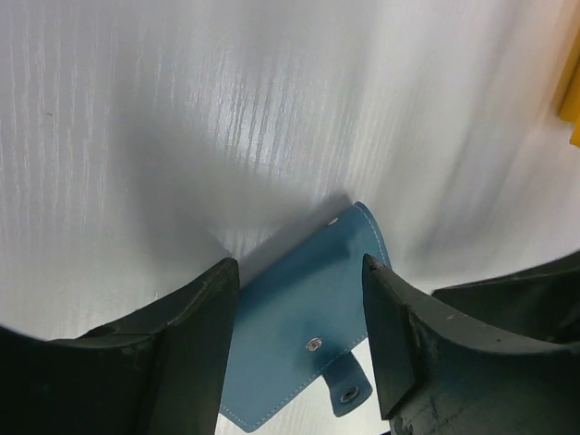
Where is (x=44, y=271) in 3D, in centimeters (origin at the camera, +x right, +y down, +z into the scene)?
(-8.0, 1.8, 11.8)

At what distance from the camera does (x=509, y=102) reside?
0.193 meters

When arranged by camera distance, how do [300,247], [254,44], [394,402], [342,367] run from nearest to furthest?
1. [394,402]
2. [254,44]
3. [300,247]
4. [342,367]

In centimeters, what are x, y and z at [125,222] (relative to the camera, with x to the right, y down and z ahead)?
(-5.6, 0.2, 12.3)

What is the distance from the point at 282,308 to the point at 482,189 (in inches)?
5.72

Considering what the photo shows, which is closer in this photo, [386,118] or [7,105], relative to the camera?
[7,105]

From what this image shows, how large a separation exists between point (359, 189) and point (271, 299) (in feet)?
0.212

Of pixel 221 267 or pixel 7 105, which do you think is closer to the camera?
pixel 7 105

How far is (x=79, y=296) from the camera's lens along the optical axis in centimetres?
12.7

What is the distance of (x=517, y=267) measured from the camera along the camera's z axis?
280mm

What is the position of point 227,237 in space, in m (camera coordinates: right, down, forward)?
(-0.025, 0.008, 0.145)

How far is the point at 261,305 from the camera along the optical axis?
0.487 ft

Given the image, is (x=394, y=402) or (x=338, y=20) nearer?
(x=394, y=402)

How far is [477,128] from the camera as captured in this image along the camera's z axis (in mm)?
189

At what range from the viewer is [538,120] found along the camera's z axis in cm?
21.3

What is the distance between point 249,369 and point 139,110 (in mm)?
115

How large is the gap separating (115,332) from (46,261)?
0.205 feet

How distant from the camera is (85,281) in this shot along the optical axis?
0.412ft

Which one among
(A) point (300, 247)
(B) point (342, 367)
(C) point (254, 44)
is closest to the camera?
(C) point (254, 44)

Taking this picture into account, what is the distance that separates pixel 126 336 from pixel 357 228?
0.106 m

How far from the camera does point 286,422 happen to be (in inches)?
8.61

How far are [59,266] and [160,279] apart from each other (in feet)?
0.110

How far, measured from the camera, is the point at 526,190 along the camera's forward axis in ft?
0.786
